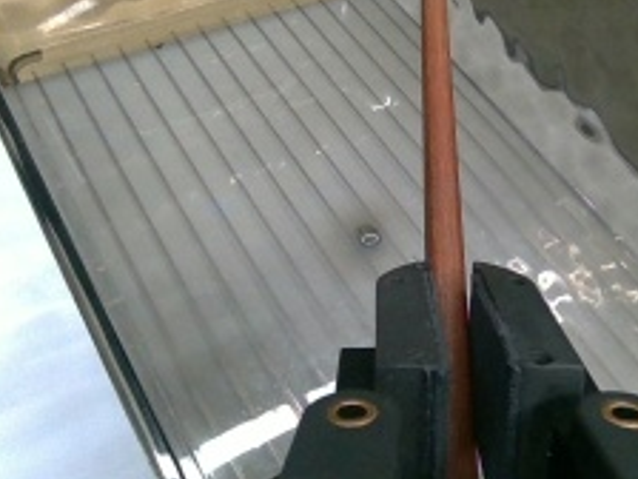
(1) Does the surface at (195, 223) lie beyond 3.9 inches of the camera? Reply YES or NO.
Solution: YES.
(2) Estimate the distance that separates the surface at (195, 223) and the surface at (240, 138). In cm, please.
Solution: ~3.8 centimeters.
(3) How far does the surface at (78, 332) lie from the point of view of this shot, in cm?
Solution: ~18.1 centimeters.
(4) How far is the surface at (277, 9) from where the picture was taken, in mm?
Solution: ~259 millimeters.
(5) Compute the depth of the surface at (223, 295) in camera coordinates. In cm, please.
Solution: ~18.7 centimeters.
